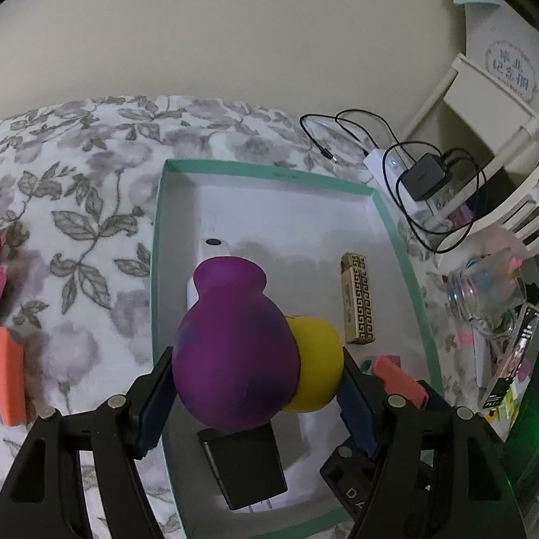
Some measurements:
Query: If you stuck a marker halfway between the yellow disc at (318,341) and the purple vase, which side of the marker would the yellow disc be on, left or right?
Result: right
Query: After turning the image a quarter turn counterclockwise, would the yellow disc sit below or above the purple vase?
Result: above
